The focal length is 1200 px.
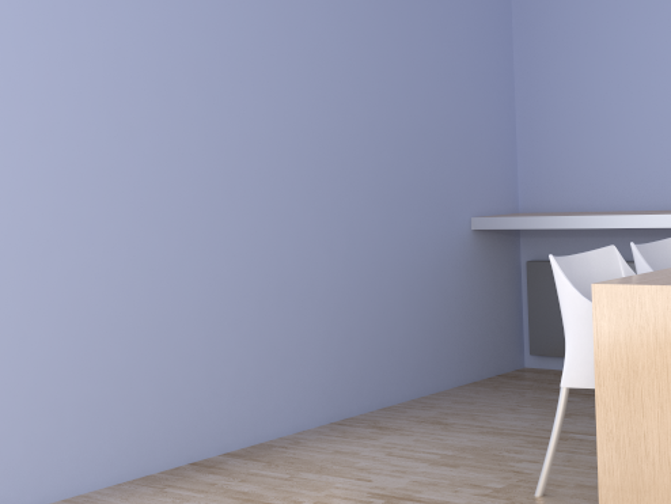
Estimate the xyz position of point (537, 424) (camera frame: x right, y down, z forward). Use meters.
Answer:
(0.85, 0.72, 5.03)

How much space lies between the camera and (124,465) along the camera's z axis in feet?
14.5

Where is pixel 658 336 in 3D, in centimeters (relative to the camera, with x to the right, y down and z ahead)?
(94, 24, 345)

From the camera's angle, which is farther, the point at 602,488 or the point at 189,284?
the point at 189,284

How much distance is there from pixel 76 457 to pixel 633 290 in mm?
2027

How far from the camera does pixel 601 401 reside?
3590 mm

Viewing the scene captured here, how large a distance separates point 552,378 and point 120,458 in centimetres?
255

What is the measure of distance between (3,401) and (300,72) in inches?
75.4

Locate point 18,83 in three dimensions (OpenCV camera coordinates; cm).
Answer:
(-105, -56, 407)

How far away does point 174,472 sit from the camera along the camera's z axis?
4.54m

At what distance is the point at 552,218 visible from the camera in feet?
19.0

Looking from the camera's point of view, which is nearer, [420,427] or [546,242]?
[420,427]

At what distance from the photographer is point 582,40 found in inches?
241

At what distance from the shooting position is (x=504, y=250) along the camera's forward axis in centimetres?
635

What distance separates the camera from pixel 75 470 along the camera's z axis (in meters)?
4.26

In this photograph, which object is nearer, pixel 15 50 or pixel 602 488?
pixel 602 488

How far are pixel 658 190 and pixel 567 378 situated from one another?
2362 millimetres

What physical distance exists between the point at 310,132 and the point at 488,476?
174 centimetres

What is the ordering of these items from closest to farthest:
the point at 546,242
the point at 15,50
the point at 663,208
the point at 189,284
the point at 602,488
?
the point at 602,488, the point at 15,50, the point at 189,284, the point at 663,208, the point at 546,242

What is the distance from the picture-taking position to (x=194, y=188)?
467 cm

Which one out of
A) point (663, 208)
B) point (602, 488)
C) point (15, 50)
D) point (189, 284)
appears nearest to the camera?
point (602, 488)

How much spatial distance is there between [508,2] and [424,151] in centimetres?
113

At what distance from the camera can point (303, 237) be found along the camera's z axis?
5.15 meters
